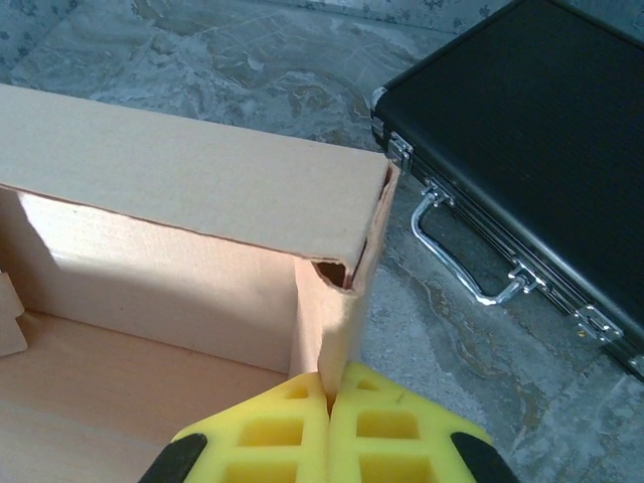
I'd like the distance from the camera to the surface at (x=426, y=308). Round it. 31 centimetres.
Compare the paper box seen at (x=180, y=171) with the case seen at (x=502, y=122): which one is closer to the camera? The paper box.
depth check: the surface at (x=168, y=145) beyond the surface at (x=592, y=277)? No.
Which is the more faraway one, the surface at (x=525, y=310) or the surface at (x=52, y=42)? The surface at (x=52, y=42).
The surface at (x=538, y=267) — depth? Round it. 27 centimetres.
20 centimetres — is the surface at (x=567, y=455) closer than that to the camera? No.
